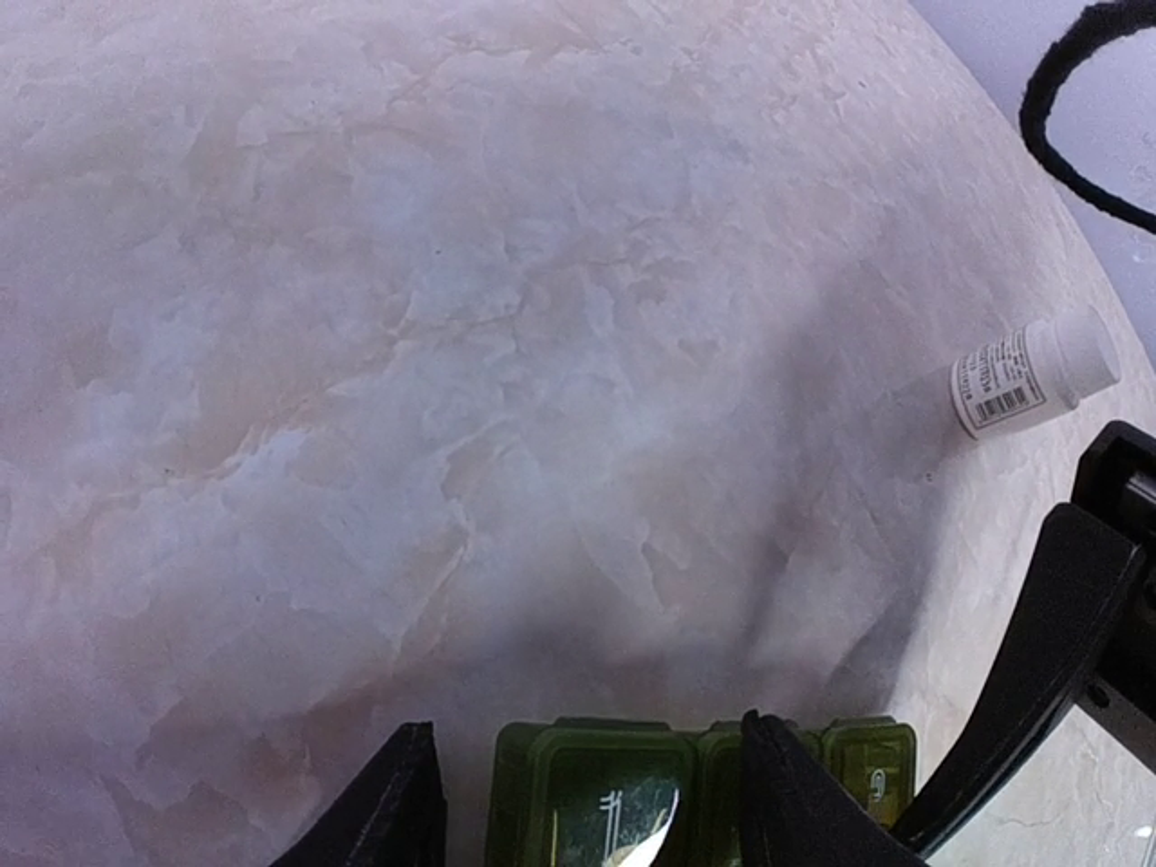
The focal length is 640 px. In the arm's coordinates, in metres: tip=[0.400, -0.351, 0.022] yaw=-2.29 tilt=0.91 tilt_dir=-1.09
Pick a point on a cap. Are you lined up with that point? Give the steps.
Cap: at (1090, 360)
Going straight down, the gripper lands at: (587, 750)
Error right in the picture: about 0.160 m
Error up in the picture: about 0.089 m
Picture right, in the arm's axes = (cos(yaw), sin(yaw)) = (cos(-2.29), sin(-2.29)) = (-0.659, -0.752)
Picture up, in the arm's axes = (-sin(yaw), cos(yaw)) = (0.752, -0.659)
Move = error right * picture right + error up * picture up = 0.160 * (-0.659, -0.752) + 0.089 * (0.752, -0.659) = (-0.039, -0.179) m
Goal = tip + move = (0.400, -0.351) + (-0.039, -0.179) = (0.361, -0.530) m
Distance to move = sqrt((-0.039)^2 + (-0.179)^2) = 0.183 m
Lined up (within 0.02 m)? 0.183 >= 0.02, so no
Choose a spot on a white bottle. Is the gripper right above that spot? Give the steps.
White bottle: at (1030, 378)
Going straight down, the gripper lands at: (587, 750)
Error right in the picture: about 0.155 m
Error up in the picture: about 0.090 m
Picture right, in the arm's axes = (cos(yaw), sin(yaw)) = (cos(-2.29), sin(-2.29)) = (-0.659, -0.752)
Picture up, in the arm's axes = (-sin(yaw), cos(yaw)) = (0.752, -0.659)
Move = error right * picture right + error up * picture up = 0.155 * (-0.659, -0.752) + 0.090 * (0.752, -0.659) = (-0.034, -0.176) m
Goal = tip + move = (0.400, -0.351) + (-0.034, -0.176) = (0.366, -0.527) m
Distance to move = sqrt((-0.034)^2 + (-0.176)^2) = 0.179 m
Lined up (within 0.02 m)? 0.179 >= 0.02, so no
